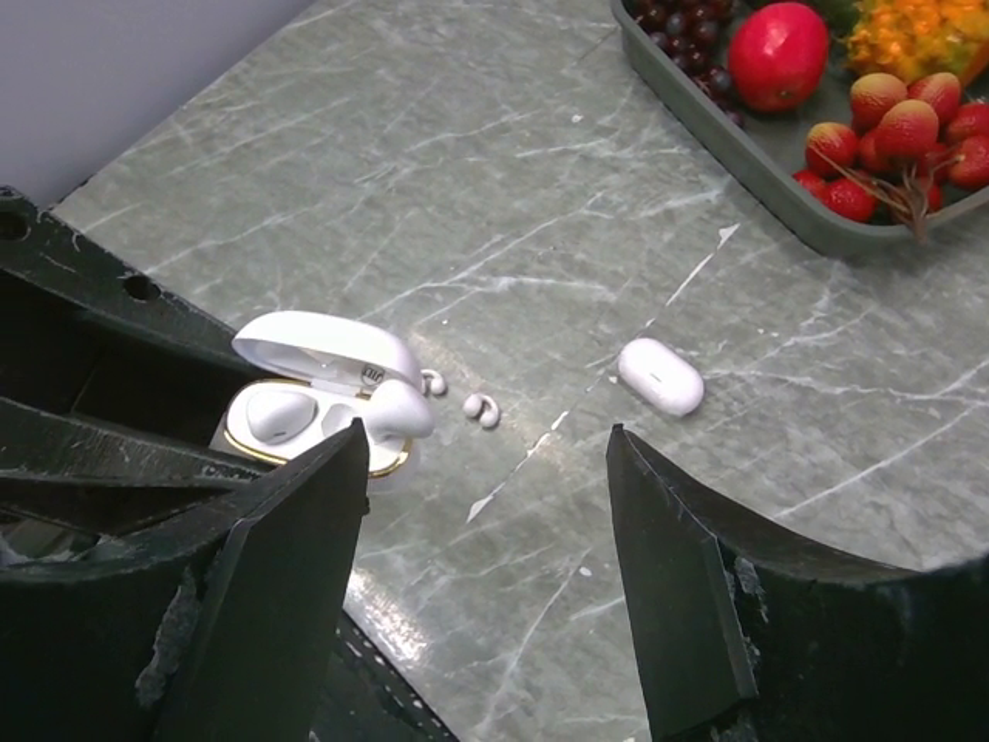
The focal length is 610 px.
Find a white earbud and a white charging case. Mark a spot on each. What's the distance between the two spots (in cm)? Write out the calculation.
White earbud: at (482, 405), depth ≈ 46.3 cm
White charging case: at (334, 359), depth ≈ 16.1 cm
Difference across the image ≈ 4.2 cm
Depth difference = 46.3 - 16.1 = 30.2 cm
Distance = √(difference across the image² + depth difference²) = √(4.2² + 30.2²) = 30.5 cm
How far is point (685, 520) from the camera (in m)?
0.09
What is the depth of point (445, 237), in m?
0.53
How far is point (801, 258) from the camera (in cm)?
48.8
